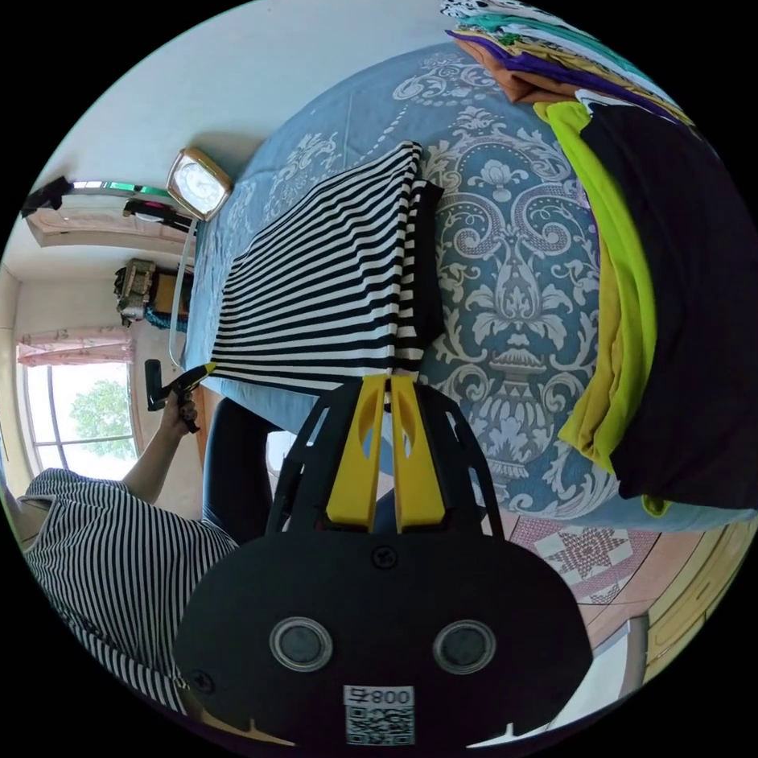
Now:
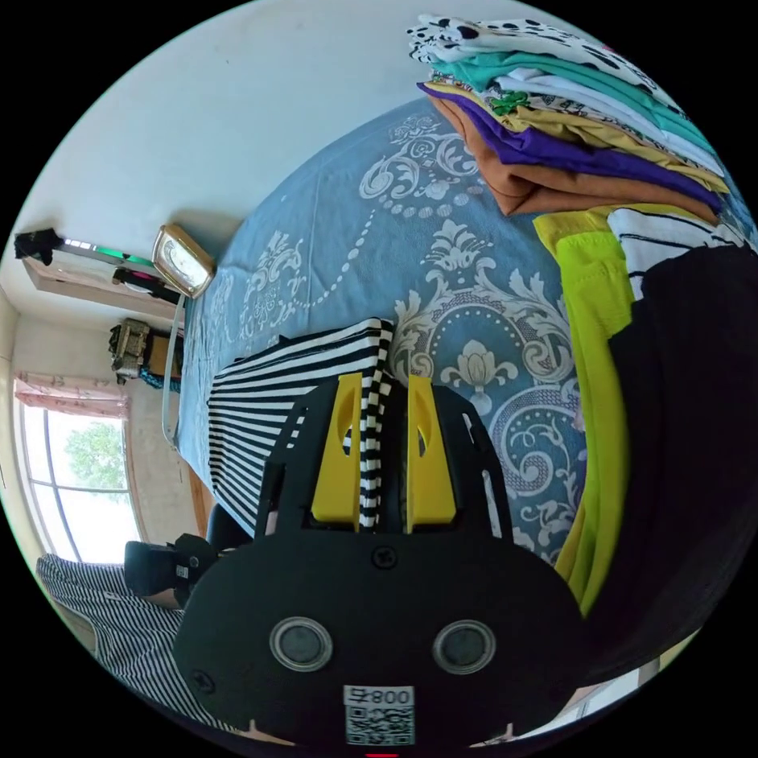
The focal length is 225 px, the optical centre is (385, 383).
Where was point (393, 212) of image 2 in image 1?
[424, 104]
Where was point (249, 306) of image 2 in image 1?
[276, 195]
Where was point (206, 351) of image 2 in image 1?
[221, 256]
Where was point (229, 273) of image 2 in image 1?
[251, 181]
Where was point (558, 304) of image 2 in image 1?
[553, 145]
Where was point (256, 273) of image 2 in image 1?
[284, 168]
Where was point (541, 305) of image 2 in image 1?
[541, 144]
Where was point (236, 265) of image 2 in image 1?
[260, 172]
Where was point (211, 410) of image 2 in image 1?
[225, 297]
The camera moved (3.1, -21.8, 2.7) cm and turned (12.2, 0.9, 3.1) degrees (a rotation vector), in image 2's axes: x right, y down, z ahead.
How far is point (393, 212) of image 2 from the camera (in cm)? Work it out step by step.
Same point in image 1: (424, 104)
Lens distortion: too large to triangulate
Depth ≈ 32.0 cm
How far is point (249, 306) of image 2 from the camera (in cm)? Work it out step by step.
Same point in image 1: (276, 195)
Lens distortion: too large to triangulate
Depth ≈ 59.1 cm
